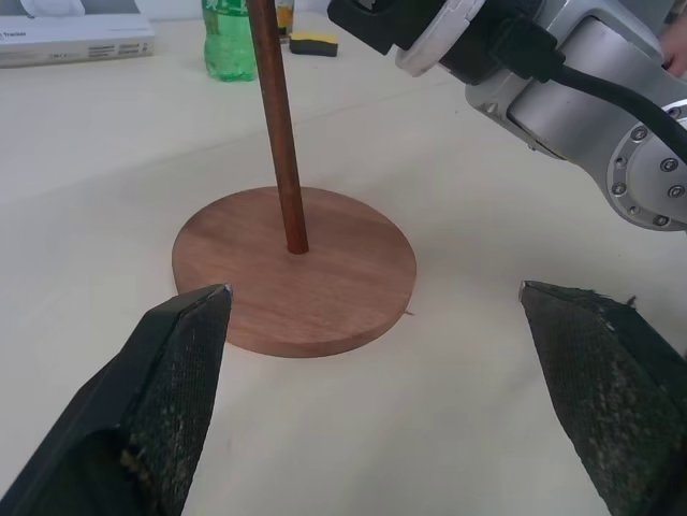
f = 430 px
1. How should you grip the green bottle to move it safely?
Gently around its sides, keeping it upright.
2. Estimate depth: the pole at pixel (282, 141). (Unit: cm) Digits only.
19.9
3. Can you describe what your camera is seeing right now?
Between my dark gripper fingers, I see a wooden stand with a round base and upright rod on a white table, with part of another robot arm to the right and a few items in the background.
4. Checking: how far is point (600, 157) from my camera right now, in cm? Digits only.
18.5
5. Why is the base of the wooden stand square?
It isn't square; the base of the stand is round.
